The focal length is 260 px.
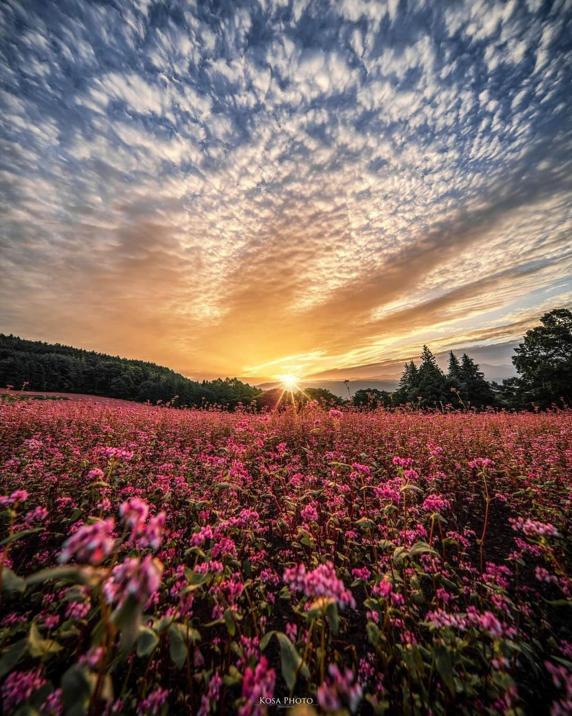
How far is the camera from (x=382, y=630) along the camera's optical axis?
240 cm

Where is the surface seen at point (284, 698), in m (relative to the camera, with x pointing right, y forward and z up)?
(-0.01, 2.12, -2.82)

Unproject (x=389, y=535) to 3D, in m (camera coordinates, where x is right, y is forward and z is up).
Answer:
(1.46, 3.64, -2.52)

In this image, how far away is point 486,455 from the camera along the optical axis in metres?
6.29

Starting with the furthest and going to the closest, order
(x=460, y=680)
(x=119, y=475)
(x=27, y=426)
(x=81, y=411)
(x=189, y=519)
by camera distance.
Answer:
(x=81, y=411), (x=27, y=426), (x=119, y=475), (x=189, y=519), (x=460, y=680)

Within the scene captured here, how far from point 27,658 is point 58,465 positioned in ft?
12.4

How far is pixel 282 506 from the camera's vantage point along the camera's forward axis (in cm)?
487

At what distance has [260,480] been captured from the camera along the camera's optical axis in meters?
5.23

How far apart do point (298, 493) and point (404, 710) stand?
9.46ft

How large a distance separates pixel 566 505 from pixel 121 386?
172ft

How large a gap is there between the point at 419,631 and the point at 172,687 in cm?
224

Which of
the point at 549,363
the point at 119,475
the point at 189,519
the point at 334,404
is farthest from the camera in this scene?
the point at 549,363

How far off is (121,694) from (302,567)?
162 cm

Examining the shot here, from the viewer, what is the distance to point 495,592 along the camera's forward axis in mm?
2525

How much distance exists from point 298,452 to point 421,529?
4.12 meters

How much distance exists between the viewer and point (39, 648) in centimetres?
148

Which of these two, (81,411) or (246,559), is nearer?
(246,559)

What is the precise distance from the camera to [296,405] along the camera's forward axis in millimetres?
12070

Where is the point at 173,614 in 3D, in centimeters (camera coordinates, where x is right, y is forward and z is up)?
(-86, 195, -195)

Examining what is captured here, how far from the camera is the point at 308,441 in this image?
754 centimetres

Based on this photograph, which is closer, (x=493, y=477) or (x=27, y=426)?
(x=493, y=477)

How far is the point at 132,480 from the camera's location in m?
5.16

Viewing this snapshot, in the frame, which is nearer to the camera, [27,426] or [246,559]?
[246,559]
